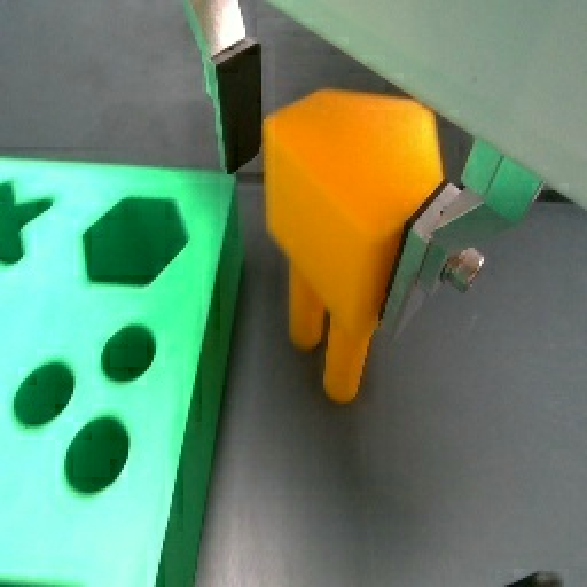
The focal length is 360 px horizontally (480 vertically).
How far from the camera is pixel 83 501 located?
0.117m

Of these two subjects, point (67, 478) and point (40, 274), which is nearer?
point (67, 478)

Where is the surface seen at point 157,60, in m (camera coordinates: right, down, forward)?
(-0.097, -0.132, 0.266)

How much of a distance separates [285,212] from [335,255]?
1.12 inches

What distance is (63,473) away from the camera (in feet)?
0.398

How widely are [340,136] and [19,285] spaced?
15.1 cm

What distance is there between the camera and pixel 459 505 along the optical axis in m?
0.164

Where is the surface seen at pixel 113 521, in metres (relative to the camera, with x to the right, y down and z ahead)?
(-0.055, 0.054, 0.114)

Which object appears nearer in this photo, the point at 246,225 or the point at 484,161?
the point at 484,161

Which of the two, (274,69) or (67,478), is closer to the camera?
(67,478)

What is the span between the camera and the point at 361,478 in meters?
0.170

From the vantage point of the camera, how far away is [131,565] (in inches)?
4.25

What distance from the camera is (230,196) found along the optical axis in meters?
0.194

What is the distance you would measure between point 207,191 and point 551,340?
0.209 meters

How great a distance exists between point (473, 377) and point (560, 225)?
135 millimetres

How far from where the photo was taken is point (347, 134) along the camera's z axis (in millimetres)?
132

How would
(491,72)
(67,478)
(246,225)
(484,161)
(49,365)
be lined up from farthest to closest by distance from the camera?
(246,225) → (49,365) → (67,478) → (484,161) → (491,72)

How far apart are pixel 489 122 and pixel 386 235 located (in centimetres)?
5.0

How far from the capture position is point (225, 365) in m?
0.194

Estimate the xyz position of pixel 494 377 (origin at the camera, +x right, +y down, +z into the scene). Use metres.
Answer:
(0.115, 0.034, 0.197)

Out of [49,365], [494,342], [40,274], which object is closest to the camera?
[49,365]

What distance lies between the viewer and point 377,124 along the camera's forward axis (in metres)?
0.135

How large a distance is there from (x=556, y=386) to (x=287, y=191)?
0.171 metres
